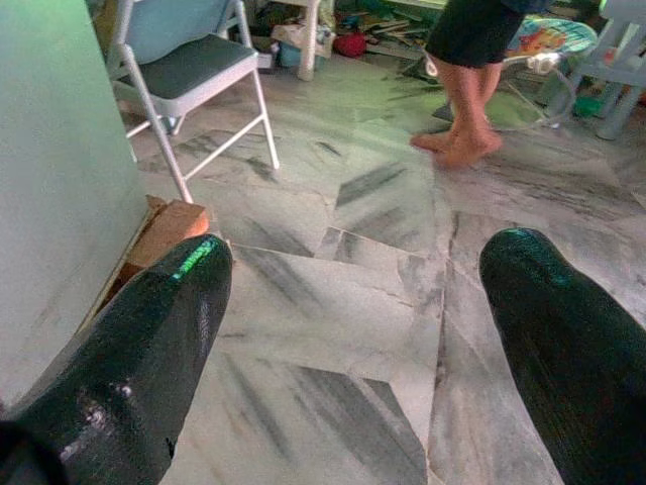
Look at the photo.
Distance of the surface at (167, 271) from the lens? approximately 77 millimeters
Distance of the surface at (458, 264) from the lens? approximately 1148 millimeters
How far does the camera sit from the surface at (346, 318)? approximately 992 millimeters
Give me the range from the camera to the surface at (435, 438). approximately 816 millimeters
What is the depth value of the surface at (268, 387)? approximately 858 millimeters
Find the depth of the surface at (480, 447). approximately 811 millimeters
